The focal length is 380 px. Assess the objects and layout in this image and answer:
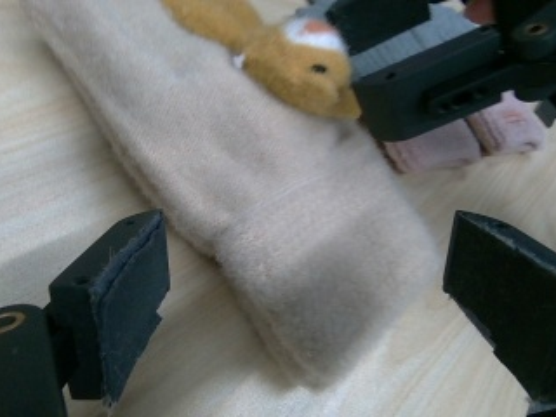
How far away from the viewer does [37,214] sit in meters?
0.114

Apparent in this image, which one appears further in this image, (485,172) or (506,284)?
(485,172)

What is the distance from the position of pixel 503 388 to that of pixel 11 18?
0.260m

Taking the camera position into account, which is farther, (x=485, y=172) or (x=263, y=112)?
(x=485, y=172)

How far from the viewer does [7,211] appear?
110mm

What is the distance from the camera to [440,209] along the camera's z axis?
0.213 m

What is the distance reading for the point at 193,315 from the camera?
0.123 metres

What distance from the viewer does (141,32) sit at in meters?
0.124

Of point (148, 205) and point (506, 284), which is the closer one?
point (506, 284)

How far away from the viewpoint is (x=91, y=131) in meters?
0.133

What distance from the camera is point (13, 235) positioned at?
4.27 inches

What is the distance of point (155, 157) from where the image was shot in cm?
11.4

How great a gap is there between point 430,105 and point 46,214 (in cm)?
12.0

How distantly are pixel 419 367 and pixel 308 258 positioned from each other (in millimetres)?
84

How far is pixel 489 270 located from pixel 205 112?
0.090m

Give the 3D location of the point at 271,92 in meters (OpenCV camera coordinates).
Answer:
(-0.002, -0.040, 0.130)

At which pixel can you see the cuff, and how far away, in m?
(315,287), 0.114 m

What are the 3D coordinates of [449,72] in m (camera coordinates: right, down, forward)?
(0.048, -0.039, 0.107)
